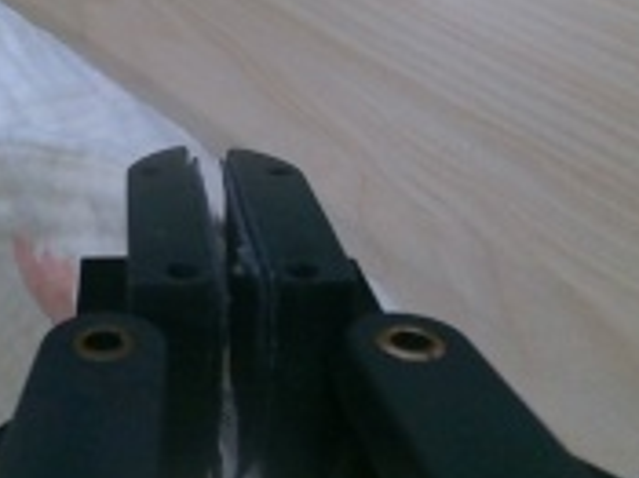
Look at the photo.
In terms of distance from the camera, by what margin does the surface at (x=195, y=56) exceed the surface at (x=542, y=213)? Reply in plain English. The front-to-back separation from the surface at (x=542, y=213) back to the surface at (x=195, y=56) is 46 mm.
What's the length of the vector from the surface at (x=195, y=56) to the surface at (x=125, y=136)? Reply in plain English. The direct distance between the surface at (x=195, y=56) and the surface at (x=125, y=136) works out to 121 mm.
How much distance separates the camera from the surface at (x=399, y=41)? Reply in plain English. The range from the camera to the surface at (x=399, y=41) is 259 mm.
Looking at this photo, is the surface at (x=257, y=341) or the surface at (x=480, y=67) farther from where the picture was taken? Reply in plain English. From the camera's viewpoint, the farther of the surface at (x=257, y=341) and the surface at (x=480, y=67) is the surface at (x=480, y=67).
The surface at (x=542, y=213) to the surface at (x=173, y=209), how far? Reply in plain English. Taking depth into account, the surface at (x=542, y=213) and the surface at (x=173, y=209) are 146 mm apart.
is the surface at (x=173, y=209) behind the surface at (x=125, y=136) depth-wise no
